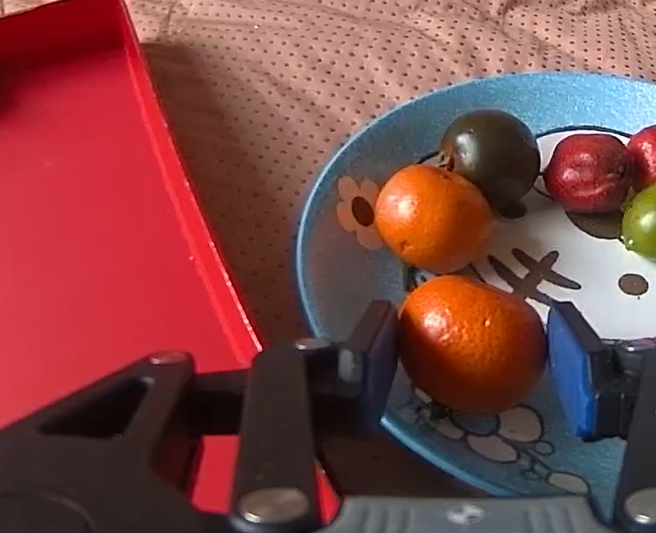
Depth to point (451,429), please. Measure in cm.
Its depth is about 17.1 cm.
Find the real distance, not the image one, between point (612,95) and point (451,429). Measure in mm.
They're about 169 mm apart.
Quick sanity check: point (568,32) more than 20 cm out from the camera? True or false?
True
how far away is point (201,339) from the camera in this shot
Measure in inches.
Point (201,339) sits about 7.9 in away.
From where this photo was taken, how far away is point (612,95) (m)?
Looks like 0.255 m.
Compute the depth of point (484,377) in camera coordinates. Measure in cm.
Depth: 13.3 cm.
